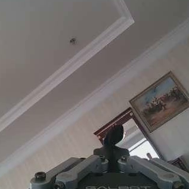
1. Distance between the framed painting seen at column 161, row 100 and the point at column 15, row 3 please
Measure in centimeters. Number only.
238
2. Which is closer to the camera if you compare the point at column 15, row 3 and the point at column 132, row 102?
point at column 15, row 3
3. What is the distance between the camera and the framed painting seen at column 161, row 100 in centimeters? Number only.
346
